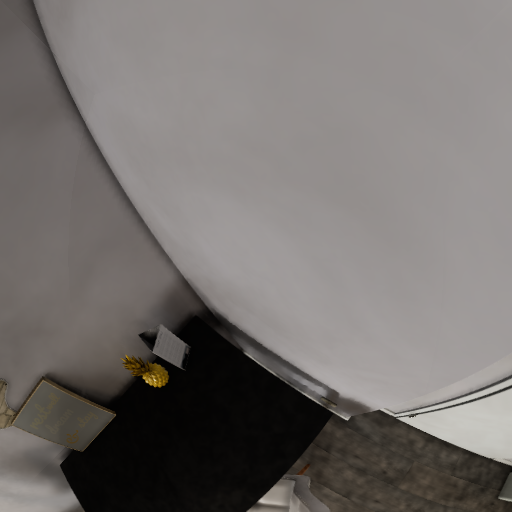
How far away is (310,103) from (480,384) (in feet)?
2.480

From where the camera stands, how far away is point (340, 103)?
0.107 m

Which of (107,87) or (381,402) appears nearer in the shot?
(107,87)

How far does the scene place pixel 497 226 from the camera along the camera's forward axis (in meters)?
0.084

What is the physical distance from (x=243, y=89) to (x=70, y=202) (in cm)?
57.5

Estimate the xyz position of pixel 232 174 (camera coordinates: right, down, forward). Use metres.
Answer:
(-0.023, -0.079, 0.223)

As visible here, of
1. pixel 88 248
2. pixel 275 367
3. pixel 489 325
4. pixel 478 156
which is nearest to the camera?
pixel 478 156

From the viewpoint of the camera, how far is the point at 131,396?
772 mm

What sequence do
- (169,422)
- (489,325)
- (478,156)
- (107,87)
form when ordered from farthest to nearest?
(169,422), (107,87), (489,325), (478,156)

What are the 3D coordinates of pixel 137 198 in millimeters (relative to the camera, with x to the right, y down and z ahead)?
(-298, -145, 539)

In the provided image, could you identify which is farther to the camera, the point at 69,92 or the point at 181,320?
the point at 181,320

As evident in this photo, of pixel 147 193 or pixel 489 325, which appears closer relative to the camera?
pixel 489 325

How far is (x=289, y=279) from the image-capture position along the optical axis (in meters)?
0.307

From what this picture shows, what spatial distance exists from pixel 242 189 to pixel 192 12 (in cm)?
17.0

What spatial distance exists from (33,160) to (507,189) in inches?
28.80

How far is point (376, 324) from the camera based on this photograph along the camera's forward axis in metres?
0.242

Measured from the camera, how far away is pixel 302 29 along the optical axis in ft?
0.273

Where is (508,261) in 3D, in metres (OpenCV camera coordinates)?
(0.155, 0.003, 0.088)

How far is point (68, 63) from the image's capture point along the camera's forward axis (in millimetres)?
251

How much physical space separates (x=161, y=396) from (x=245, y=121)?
0.948m

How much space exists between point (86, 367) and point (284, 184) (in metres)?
0.912

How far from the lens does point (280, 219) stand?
227 mm

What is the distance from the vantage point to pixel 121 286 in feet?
2.256
